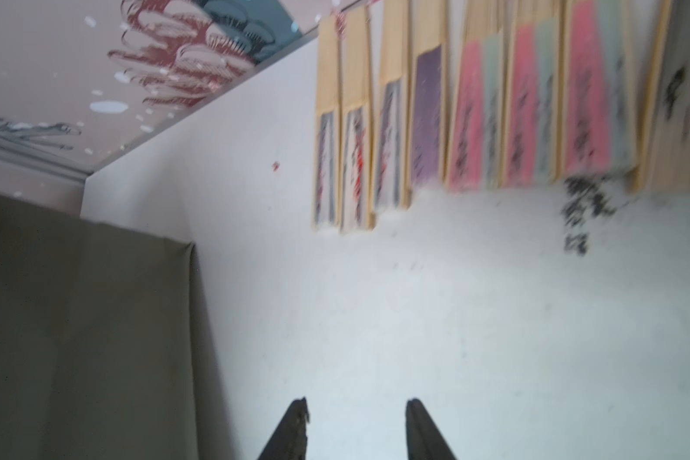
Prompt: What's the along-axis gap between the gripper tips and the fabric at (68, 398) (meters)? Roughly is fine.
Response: 0.09 meters

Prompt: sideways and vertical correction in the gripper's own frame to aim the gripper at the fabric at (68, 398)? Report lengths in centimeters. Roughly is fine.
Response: 22 centimeters to the left; 11 centimeters down

